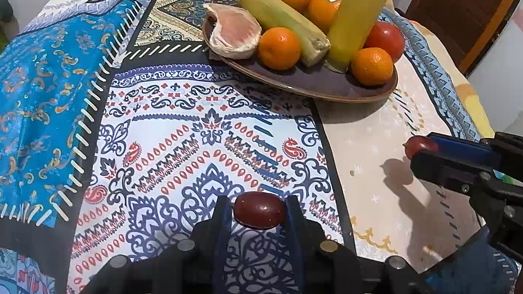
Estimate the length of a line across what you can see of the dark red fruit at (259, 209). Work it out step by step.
Physical span ≈ 2.1 cm
Edges: (259, 191), (259, 230)
Span in pixels = 230 − 191 = 39 px
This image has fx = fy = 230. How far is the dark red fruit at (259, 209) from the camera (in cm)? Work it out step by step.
Distance from the camera = focal length × physical span ÷ span in pixels = 230 × 2.1 ÷ 39 = 12.4 cm
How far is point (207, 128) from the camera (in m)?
0.152
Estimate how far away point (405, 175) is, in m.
0.150
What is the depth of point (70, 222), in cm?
9.6
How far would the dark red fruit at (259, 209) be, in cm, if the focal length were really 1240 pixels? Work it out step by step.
Distance from the camera = focal length × physical span ÷ span in pixels = 1240 × 2.1 ÷ 39 = 66.8 cm
